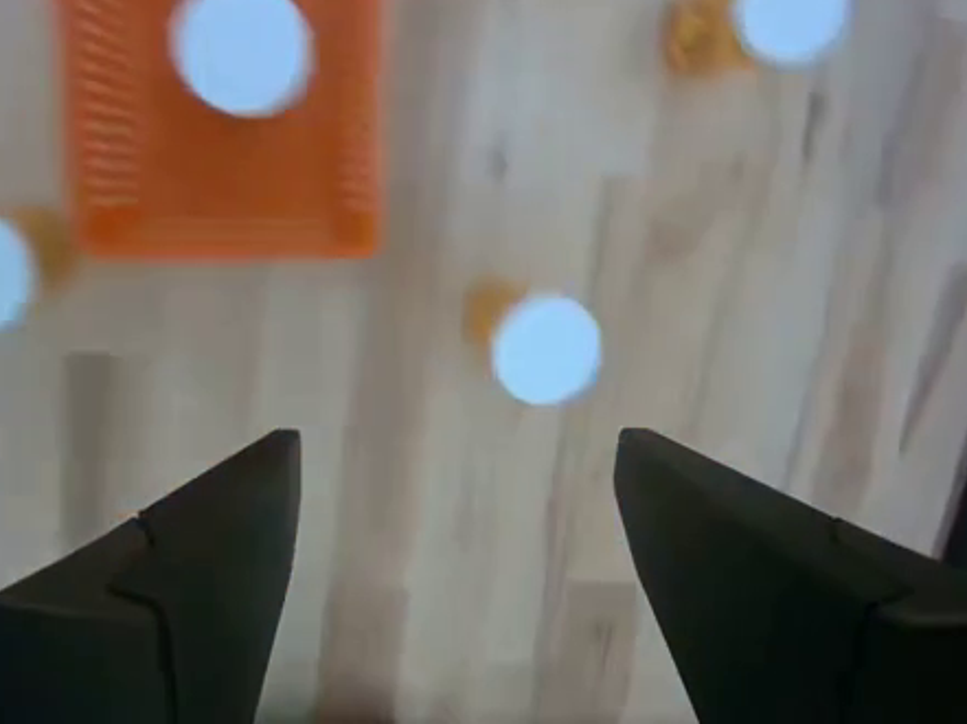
Prompt: I need to know which of the orange basket at (x=198, y=183) and the white cap at (x=242, y=34) is closer to the gripper fingertips.
Response: the white cap

